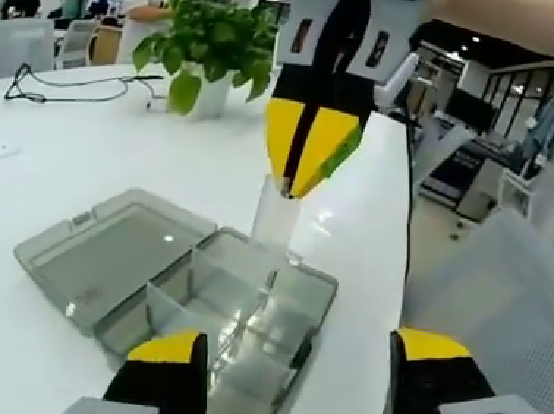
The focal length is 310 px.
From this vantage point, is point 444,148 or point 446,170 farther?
point 446,170

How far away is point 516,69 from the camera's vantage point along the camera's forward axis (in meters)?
3.783

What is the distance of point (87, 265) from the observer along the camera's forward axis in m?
0.212

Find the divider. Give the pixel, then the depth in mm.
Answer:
(276, 220), 156 mm

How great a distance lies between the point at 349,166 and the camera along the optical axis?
2.230ft

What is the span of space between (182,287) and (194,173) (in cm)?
24.2

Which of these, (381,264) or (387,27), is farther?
(381,264)

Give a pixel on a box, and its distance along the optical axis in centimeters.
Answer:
(106, 261), 22.4 centimeters

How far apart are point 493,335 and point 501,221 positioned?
5.07 inches

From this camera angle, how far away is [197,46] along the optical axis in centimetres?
55.4

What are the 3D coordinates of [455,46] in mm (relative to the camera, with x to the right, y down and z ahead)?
(3309, -3034, 4532)

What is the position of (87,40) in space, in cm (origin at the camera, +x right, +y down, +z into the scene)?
(-175.5, -148.7, 211.9)

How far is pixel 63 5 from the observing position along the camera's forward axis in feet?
7.359

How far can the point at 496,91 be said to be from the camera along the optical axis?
167.65 inches

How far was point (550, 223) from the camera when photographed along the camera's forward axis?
5.278ft

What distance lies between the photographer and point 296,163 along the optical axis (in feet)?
0.494

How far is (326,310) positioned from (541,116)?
121.97 inches

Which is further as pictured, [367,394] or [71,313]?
[367,394]

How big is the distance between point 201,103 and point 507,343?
0.672 m
